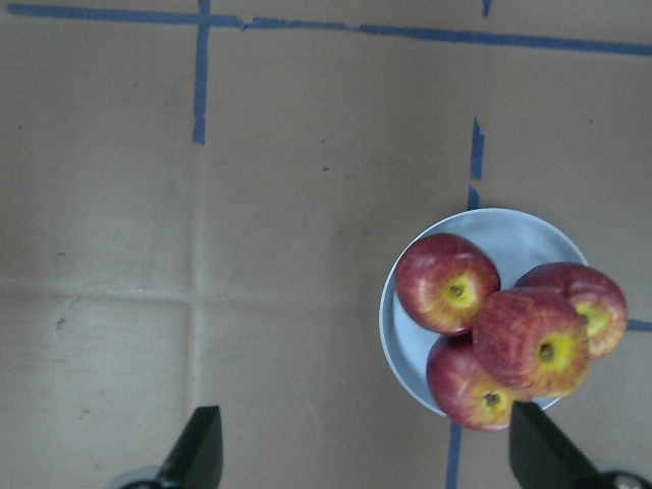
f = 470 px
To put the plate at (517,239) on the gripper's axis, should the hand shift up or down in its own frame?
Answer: up
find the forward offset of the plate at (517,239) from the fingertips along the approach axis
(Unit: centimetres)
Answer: 24.2 centimetres
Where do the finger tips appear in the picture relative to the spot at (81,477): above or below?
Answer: above
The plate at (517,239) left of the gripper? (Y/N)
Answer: N
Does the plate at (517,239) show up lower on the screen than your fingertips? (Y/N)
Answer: N
